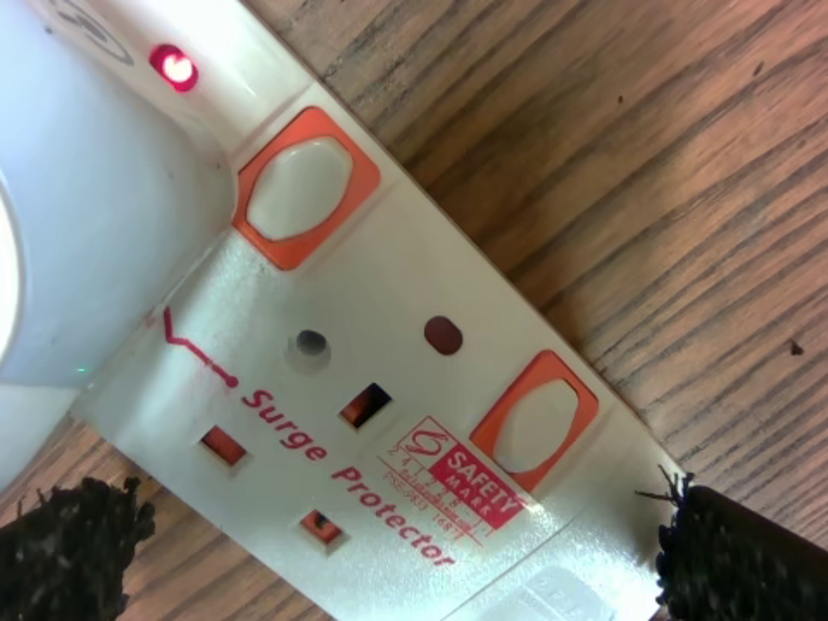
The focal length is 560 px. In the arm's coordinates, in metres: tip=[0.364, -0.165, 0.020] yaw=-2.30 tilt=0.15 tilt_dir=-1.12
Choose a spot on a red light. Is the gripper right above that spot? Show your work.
Red light: pixel (171, 62)
Going straight down, the gripper lands at: (404, 512)
Offset right in the image ≈ -0.032 m
Offset up in the image ≈ 0.071 m
Image right, in the arm's axes = (cos(yaw), sin(yaw)) = (cos(-2.30), sin(-2.30)) = (-0.666, -0.746)
Image up, in the arm's axes = (-sin(yaw), cos(yaw)) = (0.746, -0.666)
Move = offset right · image right + offset up · image up = -0.032 · (-0.666, -0.746) + 0.071 · (0.746, -0.666) = (0.074, -0.023) m
New position = tip + move = (0.364, -0.165) + (0.074, -0.023) = (0.438, -0.188) m
Distance to move = √(0.074² + (-0.023)²) = 0.077 m
Lined up (within 0.02 m)? 0.077 ≥ 0.02, so no
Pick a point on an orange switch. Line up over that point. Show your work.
Orange switch: pixel (535, 423)
Going straight down, the gripper lands at: (404, 512)
Offset right in the image ≈ 0.021 m
Offset up in the image ≈ 0.015 m
Image right, in the arm's axes = (cos(yaw), sin(yaw)) = (cos(-2.30), sin(-2.30)) = (-0.666, -0.746)
Image up, in the arm's axes = (-sin(yaw), cos(yaw)) = (0.746, -0.666)
Move = offset right · image right + offset up · image up = 0.021 · (-0.666, -0.746) + 0.015 · (0.746, -0.666) = (-0.003, -0.026) m
New position = tip + move = (0.364, -0.165) + (-0.003, -0.026) = (0.361, -0.191) m
Distance to move = √((-0.003)² + (-0.026)²) = 0.026 m
Lined up to begin with (within 0.02 m)? 0.026 ≥ 0.02, so no
